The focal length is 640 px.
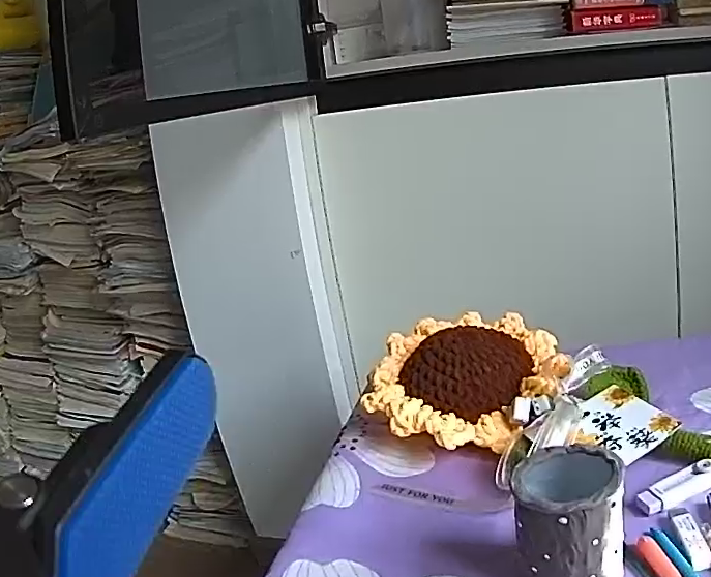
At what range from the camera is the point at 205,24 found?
2.132ft

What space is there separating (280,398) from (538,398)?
1.843ft

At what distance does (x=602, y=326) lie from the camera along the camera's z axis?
0.925 metres

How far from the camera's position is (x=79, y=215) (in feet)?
3.758

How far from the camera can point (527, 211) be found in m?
0.892

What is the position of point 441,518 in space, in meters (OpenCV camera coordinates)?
(0.063, 0.192, 0.501)

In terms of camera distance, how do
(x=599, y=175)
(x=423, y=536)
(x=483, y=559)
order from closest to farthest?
(x=483, y=559) → (x=423, y=536) → (x=599, y=175)

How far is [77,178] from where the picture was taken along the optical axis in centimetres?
110.8

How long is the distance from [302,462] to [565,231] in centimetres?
58.5

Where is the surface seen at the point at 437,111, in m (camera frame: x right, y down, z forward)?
(0.114, -0.252, 0.875)

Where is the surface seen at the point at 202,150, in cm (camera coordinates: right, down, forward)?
(-23.4, -19.7, 92.1)

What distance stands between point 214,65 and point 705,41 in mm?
676

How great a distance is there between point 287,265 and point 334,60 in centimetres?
33.5

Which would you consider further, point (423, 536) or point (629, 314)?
point (629, 314)

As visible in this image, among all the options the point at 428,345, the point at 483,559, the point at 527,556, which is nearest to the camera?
the point at 527,556

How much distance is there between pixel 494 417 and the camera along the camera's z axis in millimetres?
573

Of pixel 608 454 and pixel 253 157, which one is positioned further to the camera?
pixel 253 157

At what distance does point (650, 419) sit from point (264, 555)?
0.931m

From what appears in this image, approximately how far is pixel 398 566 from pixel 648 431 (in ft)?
0.785

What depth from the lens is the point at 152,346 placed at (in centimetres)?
120.1

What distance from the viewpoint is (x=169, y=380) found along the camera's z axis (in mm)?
112

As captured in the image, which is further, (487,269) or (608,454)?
(487,269)

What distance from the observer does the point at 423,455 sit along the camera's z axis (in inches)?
23.37
